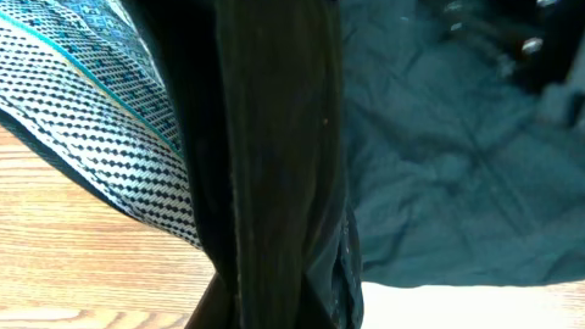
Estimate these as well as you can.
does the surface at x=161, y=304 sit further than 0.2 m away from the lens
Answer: Yes
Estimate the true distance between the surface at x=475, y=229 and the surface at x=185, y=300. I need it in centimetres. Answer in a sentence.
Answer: The estimated distance from the surface at x=185, y=300 to the surface at x=475, y=229 is 24.4 cm.
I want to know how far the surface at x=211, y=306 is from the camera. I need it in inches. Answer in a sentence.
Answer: Relative to the camera, the surface at x=211, y=306 sits at a depth of 2.8 in.
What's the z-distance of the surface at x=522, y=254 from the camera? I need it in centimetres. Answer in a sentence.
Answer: In camera coordinates, the surface at x=522, y=254 has a depth of 30.0 cm.
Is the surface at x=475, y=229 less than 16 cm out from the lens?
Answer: No
